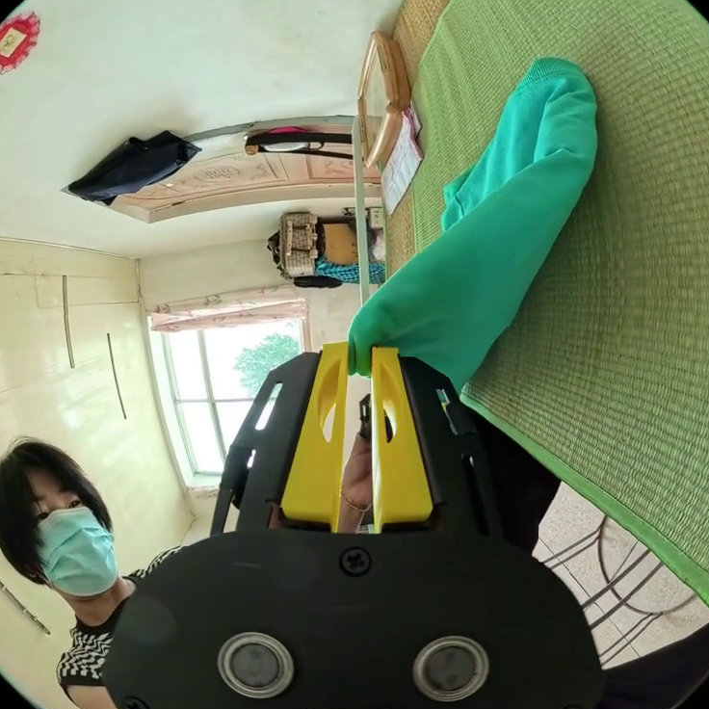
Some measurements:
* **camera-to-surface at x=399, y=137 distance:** 53 cm.
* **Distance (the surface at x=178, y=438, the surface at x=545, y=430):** 416 cm.
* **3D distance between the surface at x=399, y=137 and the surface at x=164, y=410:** 379 cm.
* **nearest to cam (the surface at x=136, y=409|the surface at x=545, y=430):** The surface at x=545, y=430.
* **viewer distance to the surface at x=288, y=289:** 269 cm.
